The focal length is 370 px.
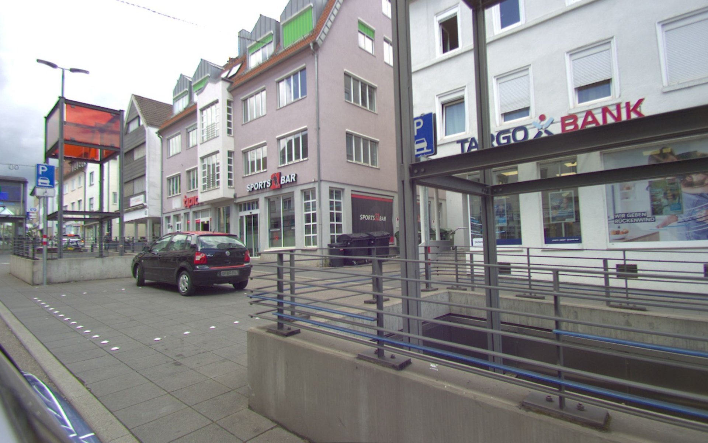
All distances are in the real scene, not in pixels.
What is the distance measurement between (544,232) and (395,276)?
475cm

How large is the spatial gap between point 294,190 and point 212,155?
743 centimetres

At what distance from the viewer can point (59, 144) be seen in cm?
1149

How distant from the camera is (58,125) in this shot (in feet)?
37.8

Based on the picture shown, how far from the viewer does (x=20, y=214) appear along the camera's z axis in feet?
80.0

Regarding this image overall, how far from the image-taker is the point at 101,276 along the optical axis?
11184 millimetres

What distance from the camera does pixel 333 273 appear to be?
1380 cm

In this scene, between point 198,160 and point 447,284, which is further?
point 198,160

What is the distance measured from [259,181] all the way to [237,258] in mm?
11920

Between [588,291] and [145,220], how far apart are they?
109 ft

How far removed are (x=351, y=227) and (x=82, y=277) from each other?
1101 cm

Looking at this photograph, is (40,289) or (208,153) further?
(208,153)

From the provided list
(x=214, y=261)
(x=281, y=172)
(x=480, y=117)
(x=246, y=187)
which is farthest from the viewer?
(x=246, y=187)

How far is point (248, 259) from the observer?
9.18m

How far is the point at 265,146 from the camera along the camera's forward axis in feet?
64.7

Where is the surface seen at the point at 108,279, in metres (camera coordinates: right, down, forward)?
(-7.38, 1.76, 11.31)

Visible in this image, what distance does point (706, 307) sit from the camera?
7522 mm

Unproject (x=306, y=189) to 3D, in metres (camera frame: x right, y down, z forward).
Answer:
(-2.01, -1.47, 17.79)

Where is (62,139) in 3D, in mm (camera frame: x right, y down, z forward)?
(-9023, -2484, 11626)

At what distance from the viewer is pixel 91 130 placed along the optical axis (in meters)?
14.3

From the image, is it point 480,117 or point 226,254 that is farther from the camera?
point 226,254

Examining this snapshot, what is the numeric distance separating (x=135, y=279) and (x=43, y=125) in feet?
25.9

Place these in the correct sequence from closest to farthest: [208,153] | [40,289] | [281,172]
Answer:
[40,289], [281,172], [208,153]
